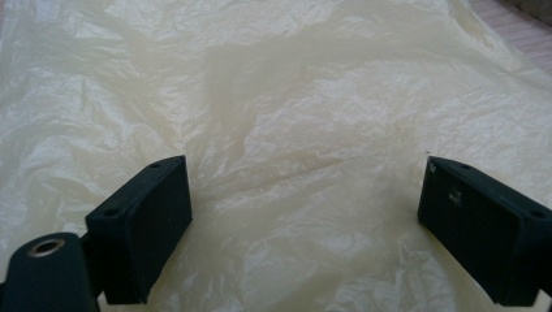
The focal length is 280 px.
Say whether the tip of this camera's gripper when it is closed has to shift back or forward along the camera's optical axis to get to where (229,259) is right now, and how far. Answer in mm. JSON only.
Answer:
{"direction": "back", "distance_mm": 19}

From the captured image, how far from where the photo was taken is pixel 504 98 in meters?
0.124

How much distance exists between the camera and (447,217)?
0.078 metres

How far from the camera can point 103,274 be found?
62mm

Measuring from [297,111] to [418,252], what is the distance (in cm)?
7.1

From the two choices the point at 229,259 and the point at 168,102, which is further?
the point at 168,102

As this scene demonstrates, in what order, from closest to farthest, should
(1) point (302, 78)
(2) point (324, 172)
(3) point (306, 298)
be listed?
(3) point (306, 298) → (2) point (324, 172) → (1) point (302, 78)

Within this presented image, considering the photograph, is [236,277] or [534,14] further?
[534,14]

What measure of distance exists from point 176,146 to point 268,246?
0.055 metres

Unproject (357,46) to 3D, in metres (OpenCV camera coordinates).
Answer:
(0.040, -0.055, 0.140)

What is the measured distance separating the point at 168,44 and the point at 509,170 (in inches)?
6.32

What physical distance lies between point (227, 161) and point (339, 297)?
2.43 inches

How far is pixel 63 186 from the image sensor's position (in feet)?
0.349

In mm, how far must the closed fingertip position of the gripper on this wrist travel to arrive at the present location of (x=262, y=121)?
28

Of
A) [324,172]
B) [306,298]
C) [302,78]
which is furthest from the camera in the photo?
[302,78]

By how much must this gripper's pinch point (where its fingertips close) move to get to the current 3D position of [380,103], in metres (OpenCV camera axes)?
(0.036, -0.031, 0.010)

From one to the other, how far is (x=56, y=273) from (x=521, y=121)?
162 millimetres

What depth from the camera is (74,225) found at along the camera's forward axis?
0.327ft

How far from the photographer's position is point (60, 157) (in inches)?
4.42

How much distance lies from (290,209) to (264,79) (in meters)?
0.063

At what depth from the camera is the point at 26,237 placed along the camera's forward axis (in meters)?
0.098

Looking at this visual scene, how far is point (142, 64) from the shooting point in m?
0.135

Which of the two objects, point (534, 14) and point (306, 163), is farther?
point (534, 14)

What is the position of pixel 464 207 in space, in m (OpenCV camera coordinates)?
(0.049, 0.013, 0.073)

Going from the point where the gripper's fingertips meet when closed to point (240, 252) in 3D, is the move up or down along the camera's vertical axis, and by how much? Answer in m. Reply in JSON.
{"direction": "down", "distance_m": 0.025}

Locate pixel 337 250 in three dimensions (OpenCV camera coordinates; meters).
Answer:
(0.021, 0.031, 0.095)

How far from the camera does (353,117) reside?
12.0 centimetres
